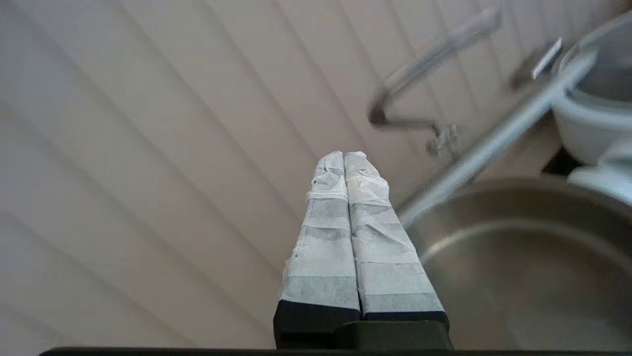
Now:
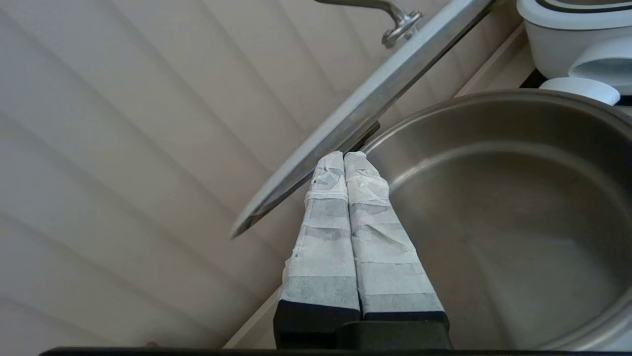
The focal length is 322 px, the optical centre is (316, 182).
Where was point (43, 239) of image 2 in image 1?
[120, 292]
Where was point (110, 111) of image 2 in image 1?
[188, 182]
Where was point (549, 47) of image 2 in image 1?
[577, 133]
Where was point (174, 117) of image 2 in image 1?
[239, 187]
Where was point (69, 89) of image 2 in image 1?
[159, 165]
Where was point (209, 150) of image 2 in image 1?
[265, 215]
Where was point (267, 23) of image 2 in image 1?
[324, 108]
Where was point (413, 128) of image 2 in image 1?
[450, 202]
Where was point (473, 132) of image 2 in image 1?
[507, 210]
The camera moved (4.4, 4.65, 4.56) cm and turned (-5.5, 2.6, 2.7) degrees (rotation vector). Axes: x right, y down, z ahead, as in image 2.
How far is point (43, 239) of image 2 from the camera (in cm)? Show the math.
Match in image 1: (120, 292)
Lens distortion: small
Corrected for the turn = (120, 292) rotated by (5.5, -2.6, -2.7) degrees = (110, 270)
Parallax in x = 110 - 43 = 67 px
Pixels from centre = 110 - 316 = -206 px
Depth = (focal length * move right - pixels from centre * move ahead) / parallax = (322 * 4.4 - (-206) * 4.56) / 67 = (1416.8 - (-939.36)) / 67 = 2356.16 / 67 = 35.2 cm
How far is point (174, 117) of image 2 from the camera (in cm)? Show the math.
Match in image 1: (239, 187)
Lens distortion: small
Corrected for the turn = (239, 187) rotated by (5.5, -2.6, -2.7) degrees = (223, 160)
Parallax in x = 223 - 174 = 49 px
Pixels from centre = 223 - 316 = -93 px
Depth = (focal length * move right - pixels from centre * move ahead) / parallax = (322 * 4.4 - (-93) * 4.56) / 49 = (1416.8 - (-424.08)) / 49 = 1840.88 / 49 = 37.6 cm
